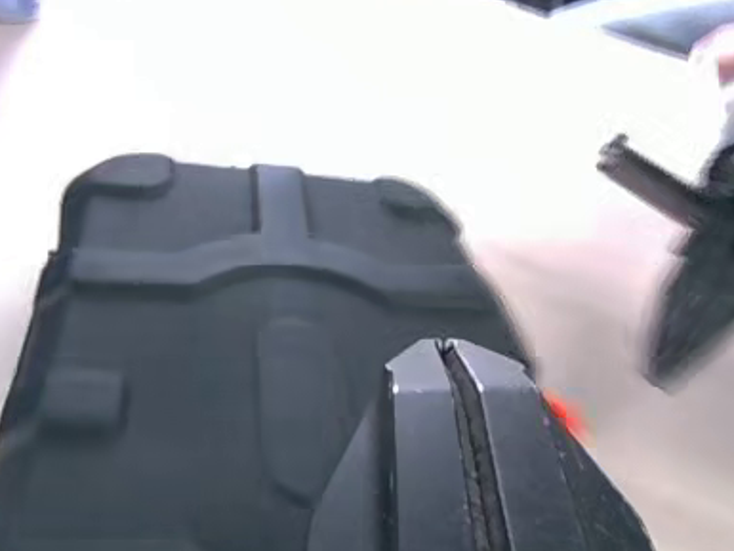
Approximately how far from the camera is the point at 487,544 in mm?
60

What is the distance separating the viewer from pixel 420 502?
0.202ft

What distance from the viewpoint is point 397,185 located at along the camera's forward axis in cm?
29.5

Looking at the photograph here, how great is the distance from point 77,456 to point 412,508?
13.0cm

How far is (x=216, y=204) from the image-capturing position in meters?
0.26

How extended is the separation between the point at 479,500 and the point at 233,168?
23.7 centimetres

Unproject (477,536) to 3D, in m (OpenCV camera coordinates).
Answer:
(0.009, 0.021, 0.060)

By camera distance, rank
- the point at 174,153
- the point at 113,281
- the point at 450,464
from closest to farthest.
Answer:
the point at 450,464 < the point at 113,281 < the point at 174,153

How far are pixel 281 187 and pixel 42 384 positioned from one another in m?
0.11

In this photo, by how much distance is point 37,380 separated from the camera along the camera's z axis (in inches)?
7.55

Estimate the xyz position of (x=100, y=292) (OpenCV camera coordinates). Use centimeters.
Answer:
(-7.6, 0.5, 21.6)

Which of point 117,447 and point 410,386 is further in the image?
point 117,447

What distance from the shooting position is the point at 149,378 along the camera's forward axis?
0.621 feet

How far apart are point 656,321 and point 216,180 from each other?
0.535ft

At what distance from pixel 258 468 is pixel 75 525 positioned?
0.04m

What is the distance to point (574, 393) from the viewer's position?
268 millimetres

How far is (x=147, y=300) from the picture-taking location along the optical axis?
212 millimetres

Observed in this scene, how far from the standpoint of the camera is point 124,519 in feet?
0.52

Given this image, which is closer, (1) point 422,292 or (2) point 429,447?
(2) point 429,447

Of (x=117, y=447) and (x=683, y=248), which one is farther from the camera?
(x=683, y=248)

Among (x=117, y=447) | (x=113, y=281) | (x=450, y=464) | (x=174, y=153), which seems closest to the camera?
(x=450, y=464)

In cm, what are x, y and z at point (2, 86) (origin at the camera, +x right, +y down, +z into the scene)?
(-18.7, -9.7, 39.4)

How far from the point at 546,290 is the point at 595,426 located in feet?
0.25
